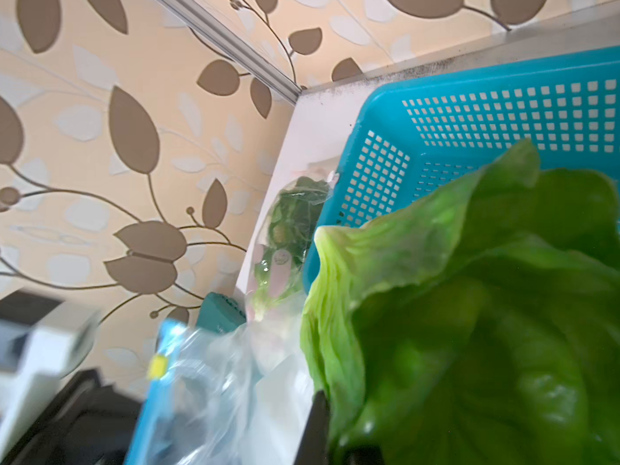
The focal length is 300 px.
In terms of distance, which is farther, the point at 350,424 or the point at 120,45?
the point at 120,45

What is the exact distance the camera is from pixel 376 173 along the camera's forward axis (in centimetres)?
39.6

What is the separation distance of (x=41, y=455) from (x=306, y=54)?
653mm

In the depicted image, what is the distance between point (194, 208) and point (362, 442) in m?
0.705

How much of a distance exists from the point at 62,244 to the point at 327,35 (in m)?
0.608

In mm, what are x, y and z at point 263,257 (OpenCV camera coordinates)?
(-61, 33, 417)

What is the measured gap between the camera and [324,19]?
50.8cm

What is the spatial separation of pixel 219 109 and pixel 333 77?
0.270 metres

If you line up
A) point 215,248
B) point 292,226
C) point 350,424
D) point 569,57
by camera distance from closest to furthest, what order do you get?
point 350,424 → point 569,57 → point 292,226 → point 215,248

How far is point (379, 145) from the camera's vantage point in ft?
1.278

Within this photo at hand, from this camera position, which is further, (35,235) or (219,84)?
(219,84)

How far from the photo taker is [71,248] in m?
0.600

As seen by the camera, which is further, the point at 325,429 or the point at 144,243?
the point at 144,243

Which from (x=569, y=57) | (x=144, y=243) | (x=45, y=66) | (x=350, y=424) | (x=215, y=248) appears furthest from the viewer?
(x=215, y=248)

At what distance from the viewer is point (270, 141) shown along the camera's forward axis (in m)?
0.790

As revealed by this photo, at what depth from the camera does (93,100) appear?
0.582 m

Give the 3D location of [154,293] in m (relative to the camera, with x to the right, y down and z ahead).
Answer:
(-0.347, 0.129, 0.694)

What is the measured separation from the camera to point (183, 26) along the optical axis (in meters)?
0.640

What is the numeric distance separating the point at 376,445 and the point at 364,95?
56.4cm

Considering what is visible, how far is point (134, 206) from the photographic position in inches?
25.37

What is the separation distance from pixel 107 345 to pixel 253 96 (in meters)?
0.616

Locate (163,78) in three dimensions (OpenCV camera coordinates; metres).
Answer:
(-0.296, -0.292, 0.636)

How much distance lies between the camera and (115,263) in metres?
0.643
